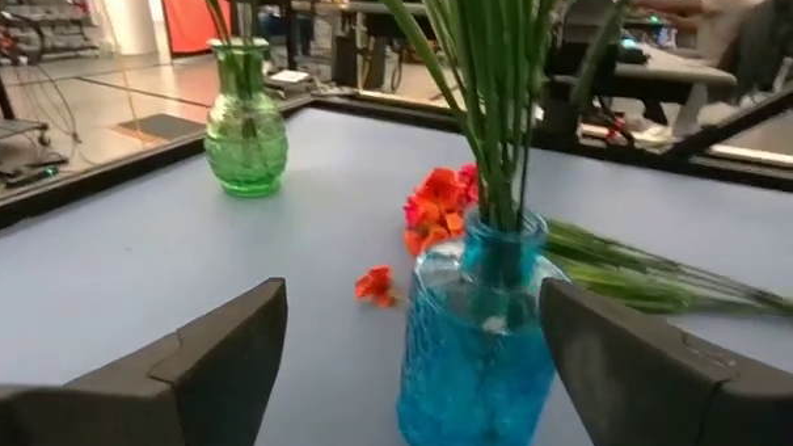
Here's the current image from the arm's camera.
(1) After releasing the blue vase at pixel (x=476, y=361), which way in the camera image should the wrist move to get to the green vase at pixel (x=247, y=146), right or left?
Solution: Left
(2) If the wrist camera were remounted upside down, on which side of the gripper would the green vase at pixel (x=247, y=146) show up in its photos, right or left?
Solution: Right
(3) A laser rangefinder at the camera fires one pulse that strikes both the green vase at pixel (x=247, y=146) and the blue vase at pixel (x=476, y=361). Does the reflection off the green vase at pixel (x=247, y=146) come back later?
Solution: Yes
